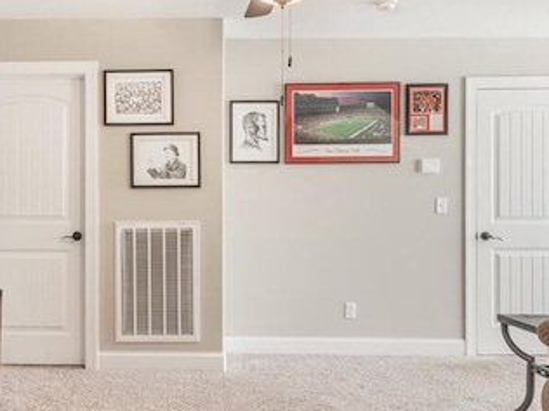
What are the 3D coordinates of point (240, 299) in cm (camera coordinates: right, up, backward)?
(-26, -70, -454)

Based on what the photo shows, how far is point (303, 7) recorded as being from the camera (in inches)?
155

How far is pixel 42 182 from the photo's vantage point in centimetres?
402

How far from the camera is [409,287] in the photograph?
459cm

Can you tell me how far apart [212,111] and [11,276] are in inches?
68.9

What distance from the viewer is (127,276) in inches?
157

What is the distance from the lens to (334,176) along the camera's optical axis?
4577 millimetres

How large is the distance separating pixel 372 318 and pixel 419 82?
1.76 meters

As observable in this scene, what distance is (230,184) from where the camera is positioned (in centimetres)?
455

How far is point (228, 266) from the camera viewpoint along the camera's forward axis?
14.9 feet

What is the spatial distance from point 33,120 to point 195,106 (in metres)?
1.09

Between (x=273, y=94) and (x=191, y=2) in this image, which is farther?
(x=273, y=94)

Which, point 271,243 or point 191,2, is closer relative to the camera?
point 191,2

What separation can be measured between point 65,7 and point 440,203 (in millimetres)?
2904

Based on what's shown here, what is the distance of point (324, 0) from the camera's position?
3830 millimetres

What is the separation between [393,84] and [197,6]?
1.59 m

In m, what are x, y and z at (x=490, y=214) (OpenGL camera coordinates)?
(1.55, -0.07, -4.60)

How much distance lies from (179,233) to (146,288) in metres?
0.43

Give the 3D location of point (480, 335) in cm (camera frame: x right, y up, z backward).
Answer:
(147, -94, -456)

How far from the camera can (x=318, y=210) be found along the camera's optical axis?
4575 millimetres

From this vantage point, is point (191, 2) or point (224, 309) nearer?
point (191, 2)
